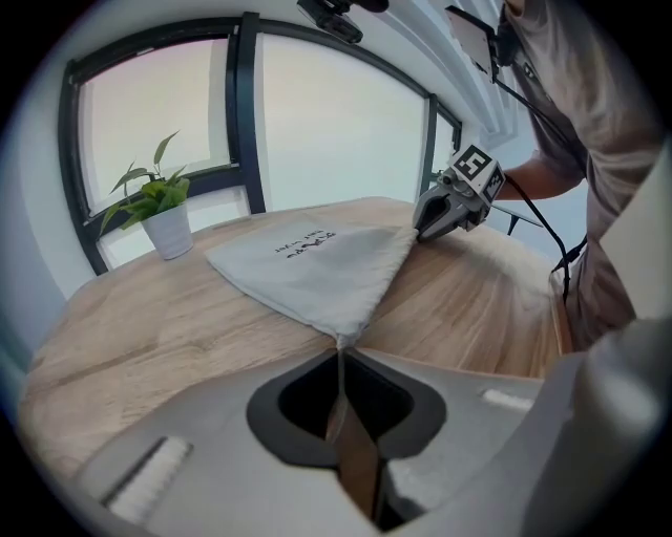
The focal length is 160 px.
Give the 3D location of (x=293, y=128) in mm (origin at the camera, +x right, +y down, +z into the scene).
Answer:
(-240, -749, 644)

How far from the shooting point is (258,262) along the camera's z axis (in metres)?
0.177

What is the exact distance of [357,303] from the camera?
0.136 m

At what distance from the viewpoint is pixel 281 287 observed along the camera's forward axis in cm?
14.5

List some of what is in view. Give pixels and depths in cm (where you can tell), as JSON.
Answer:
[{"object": "bag", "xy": [316, 263], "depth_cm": 17.2}, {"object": "thin drawstring", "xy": [341, 372]}, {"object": "potted plant", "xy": [161, 213]}]

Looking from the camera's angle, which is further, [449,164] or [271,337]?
[449,164]

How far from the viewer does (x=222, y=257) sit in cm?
19.1

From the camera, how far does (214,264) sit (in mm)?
179

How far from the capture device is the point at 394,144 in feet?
3.483

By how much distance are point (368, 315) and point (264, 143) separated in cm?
90.6

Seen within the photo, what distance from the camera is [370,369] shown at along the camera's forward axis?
0.243ft

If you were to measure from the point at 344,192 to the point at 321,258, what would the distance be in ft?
3.227

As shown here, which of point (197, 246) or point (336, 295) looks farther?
point (197, 246)

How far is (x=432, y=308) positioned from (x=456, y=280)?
0.233 feet

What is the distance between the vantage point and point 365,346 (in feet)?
0.390

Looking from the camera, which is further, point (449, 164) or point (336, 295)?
point (449, 164)

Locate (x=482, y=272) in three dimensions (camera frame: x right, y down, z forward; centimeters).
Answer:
(20.4, 0.1, 18.2)

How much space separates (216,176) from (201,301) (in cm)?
69.1
